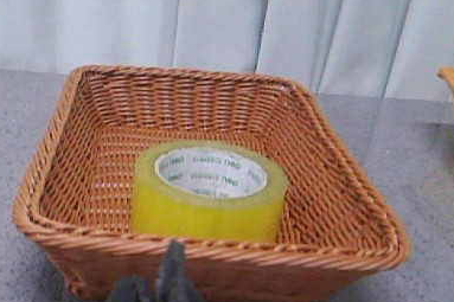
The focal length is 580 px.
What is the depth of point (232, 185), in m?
0.45
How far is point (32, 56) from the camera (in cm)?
78.0
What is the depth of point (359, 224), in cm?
39.9
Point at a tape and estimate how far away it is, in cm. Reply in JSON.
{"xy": [194, 178], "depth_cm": 46.0}
